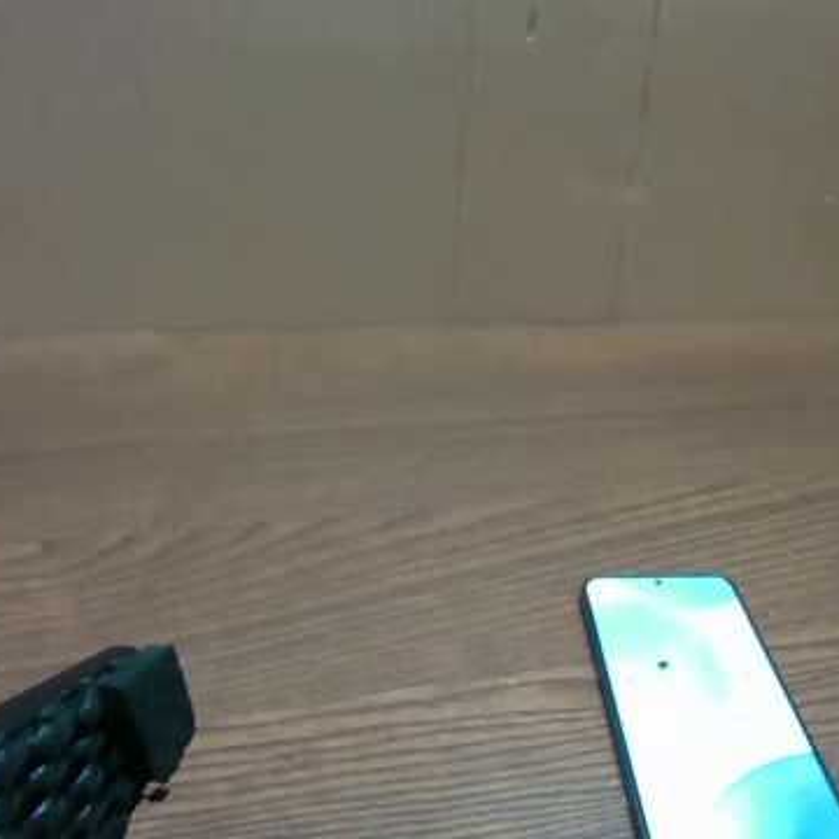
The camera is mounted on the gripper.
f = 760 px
Operator: right of the claw: the phone at (x=721, y=765)?
Robot: yes
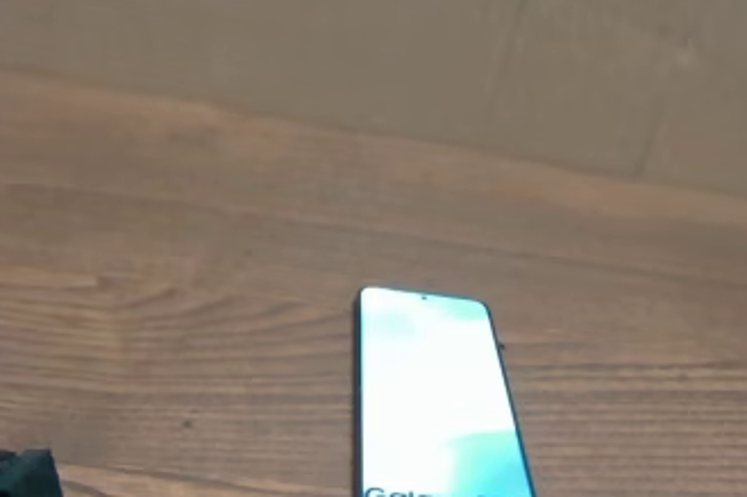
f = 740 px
Operator: right of the claw: the phone at (x=446, y=479)?
Robot: yes
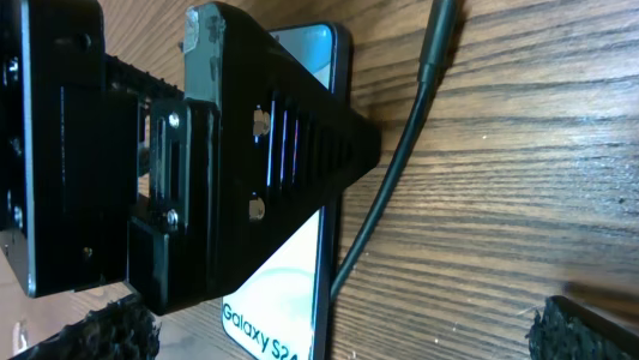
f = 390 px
Operator: right of the claw: the phone at (x=276, y=309)?
Robot: no
